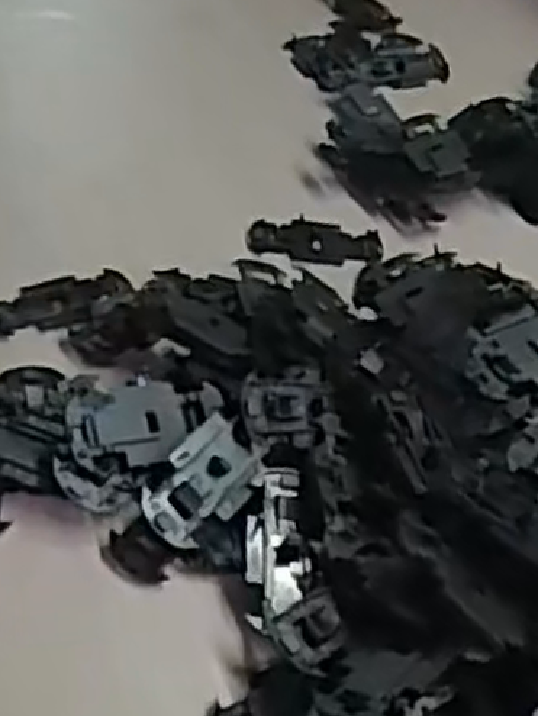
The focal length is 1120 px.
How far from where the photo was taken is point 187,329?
44.4 cm

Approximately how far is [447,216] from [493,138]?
0.196 feet

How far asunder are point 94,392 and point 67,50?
357 mm

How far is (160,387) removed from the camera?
42.0 cm

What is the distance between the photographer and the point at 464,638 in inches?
13.66

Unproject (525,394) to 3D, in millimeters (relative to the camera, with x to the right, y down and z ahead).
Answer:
(99, 14, 429)

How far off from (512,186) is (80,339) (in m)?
0.254

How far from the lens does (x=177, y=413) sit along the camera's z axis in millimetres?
419

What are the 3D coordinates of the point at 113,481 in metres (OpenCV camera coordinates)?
(-0.055, 0.043, 0.401)

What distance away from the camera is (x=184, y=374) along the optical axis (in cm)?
43.5

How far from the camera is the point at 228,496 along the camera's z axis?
0.399 metres

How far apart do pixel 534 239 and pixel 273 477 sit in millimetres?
246

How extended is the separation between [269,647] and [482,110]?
0.359 metres

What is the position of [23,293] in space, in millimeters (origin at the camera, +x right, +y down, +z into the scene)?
(-105, -28, 481)

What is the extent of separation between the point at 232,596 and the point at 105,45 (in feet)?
1.413

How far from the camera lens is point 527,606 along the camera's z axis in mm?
362

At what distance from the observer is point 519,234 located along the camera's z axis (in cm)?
57.9

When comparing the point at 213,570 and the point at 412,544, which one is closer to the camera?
the point at 412,544

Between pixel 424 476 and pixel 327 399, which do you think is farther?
pixel 327 399

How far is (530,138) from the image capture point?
0.598 m
